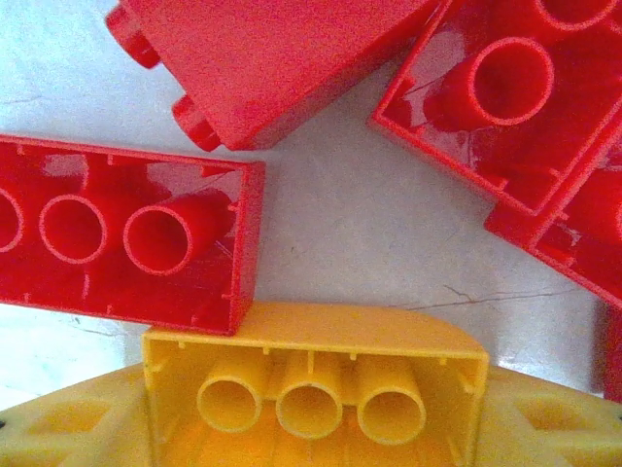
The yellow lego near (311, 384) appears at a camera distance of 6.9 cm.
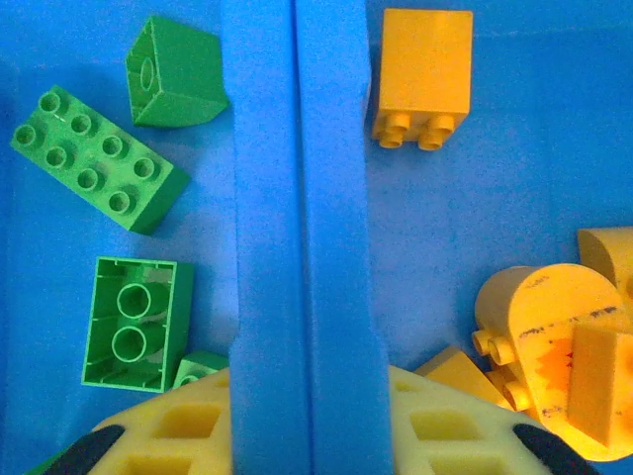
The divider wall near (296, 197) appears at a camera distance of 6.0 cm.
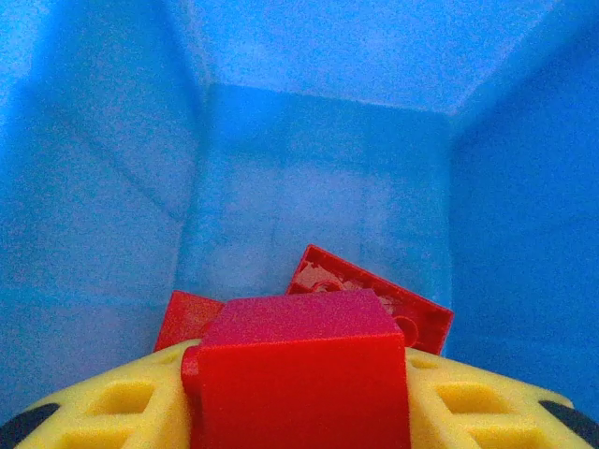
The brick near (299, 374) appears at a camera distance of 6.7 cm.
